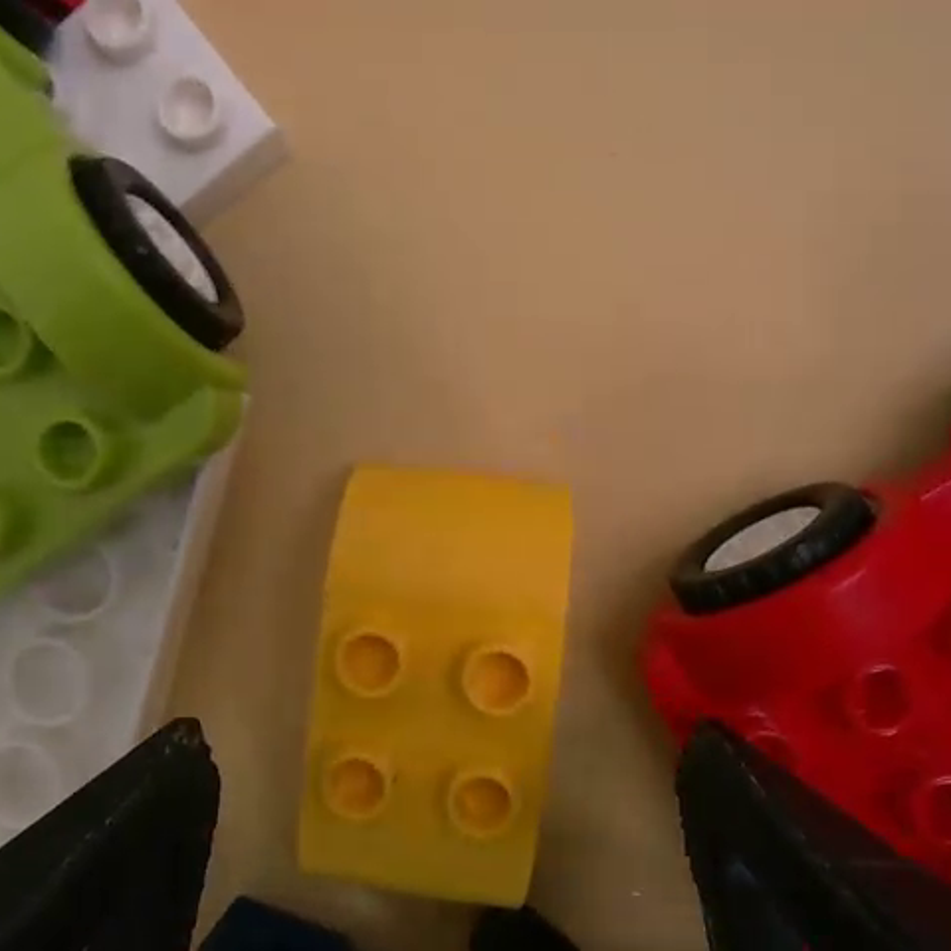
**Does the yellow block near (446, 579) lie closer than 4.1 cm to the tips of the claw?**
Yes.

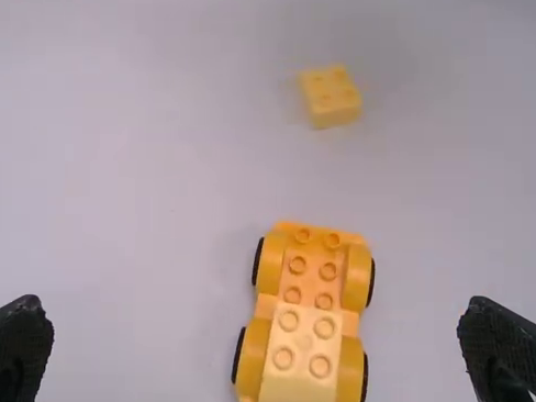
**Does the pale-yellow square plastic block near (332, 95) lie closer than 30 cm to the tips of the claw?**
Yes.

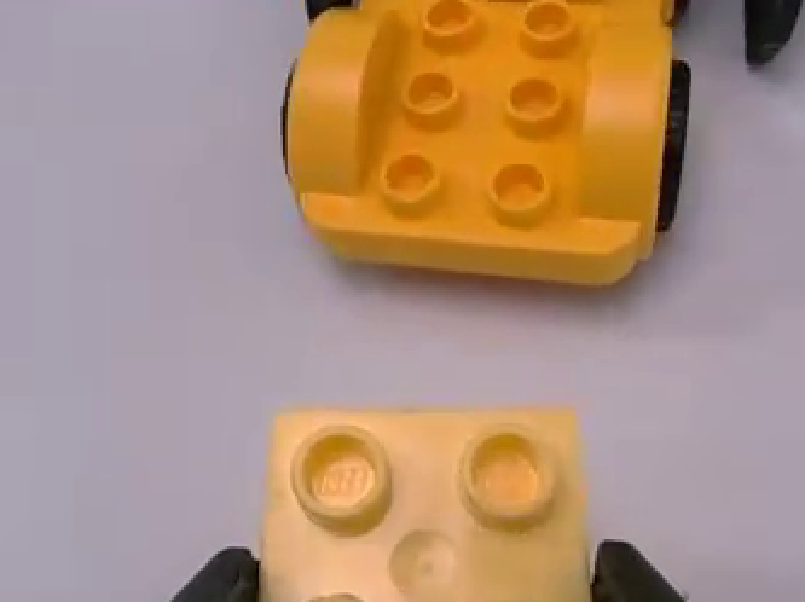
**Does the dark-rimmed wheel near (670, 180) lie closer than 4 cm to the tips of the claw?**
No.

